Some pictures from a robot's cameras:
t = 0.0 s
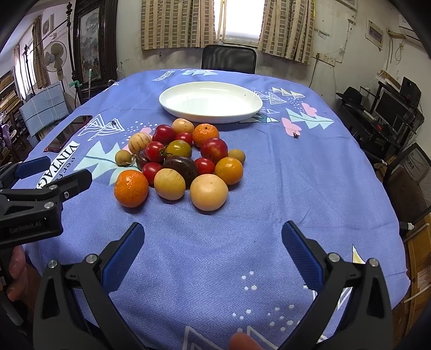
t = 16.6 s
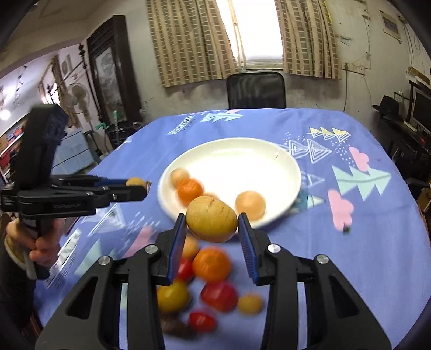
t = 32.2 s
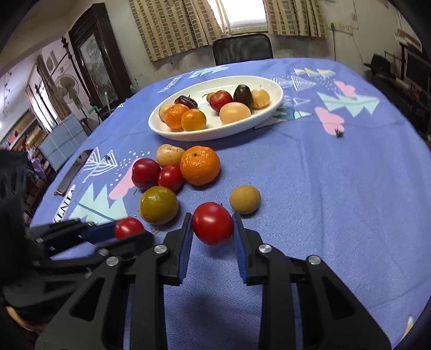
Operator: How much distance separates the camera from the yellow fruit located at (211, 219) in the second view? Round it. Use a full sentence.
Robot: The estimated depth of the yellow fruit located at (211, 219) in the second view from the camera is 11 cm.
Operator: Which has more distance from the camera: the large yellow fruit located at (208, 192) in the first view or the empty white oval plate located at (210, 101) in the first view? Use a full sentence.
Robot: In terms of distance to the camera, between the empty white oval plate located at (210, 101) in the first view and the large yellow fruit located at (208, 192) in the first view the larger belongs to the empty white oval plate.
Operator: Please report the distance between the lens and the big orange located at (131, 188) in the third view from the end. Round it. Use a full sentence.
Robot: From the lens, the big orange located at (131, 188) in the third view from the end is about 17 cm away.
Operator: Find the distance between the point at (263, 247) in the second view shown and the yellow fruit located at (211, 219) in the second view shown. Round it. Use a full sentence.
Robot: Measured in 3D, the distance from the point at (263, 247) in the second view shown to the yellow fruit located at (211, 219) in the second view shown is 4 cm.
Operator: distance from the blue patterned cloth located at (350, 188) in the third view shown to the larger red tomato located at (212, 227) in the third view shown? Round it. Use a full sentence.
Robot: A string stretched from the blue patterned cloth located at (350, 188) in the third view shown to the larger red tomato located at (212, 227) in the third view shown would measure 15 cm.
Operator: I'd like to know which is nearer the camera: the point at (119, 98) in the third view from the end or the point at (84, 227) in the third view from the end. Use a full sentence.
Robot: Of the point at (119, 98) in the third view from the end and the point at (84, 227) in the third view from the end, the shallower in depth is the point at (84, 227) in the third view from the end.
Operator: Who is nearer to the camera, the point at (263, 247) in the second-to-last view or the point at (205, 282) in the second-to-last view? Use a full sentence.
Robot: Of the point at (205, 282) in the second-to-last view and the point at (263, 247) in the second-to-last view, the one nearer the lens is the point at (263, 247) in the second-to-last view.
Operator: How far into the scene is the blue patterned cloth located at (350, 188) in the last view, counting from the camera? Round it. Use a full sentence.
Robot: The camera sees the blue patterned cloth located at (350, 188) in the last view at a depth of 13 cm.
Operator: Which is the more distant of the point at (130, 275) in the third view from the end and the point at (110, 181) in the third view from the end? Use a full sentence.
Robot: Between the point at (130, 275) in the third view from the end and the point at (110, 181) in the third view from the end, the greater distance from the camera belongs to the point at (110, 181) in the third view from the end.
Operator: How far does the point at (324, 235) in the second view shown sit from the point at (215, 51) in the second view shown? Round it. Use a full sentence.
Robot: The real-world distance between the point at (215, 51) in the second view shown and the point at (324, 235) in the second view shown is approximately 130 cm.
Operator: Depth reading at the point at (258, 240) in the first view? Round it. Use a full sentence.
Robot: In camera coordinates, the point at (258, 240) in the first view has a depth of 17 cm.
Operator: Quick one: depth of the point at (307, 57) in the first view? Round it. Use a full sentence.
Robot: From where the picture was taken, the point at (307, 57) in the first view is about 96 cm away.
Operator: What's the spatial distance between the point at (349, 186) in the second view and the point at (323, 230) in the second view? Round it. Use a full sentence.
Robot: The distance of the point at (349, 186) in the second view from the point at (323, 230) in the second view is about 13 cm.
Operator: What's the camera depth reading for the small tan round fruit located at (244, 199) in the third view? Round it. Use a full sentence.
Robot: From the lens, the small tan round fruit located at (244, 199) in the third view is about 14 cm away.
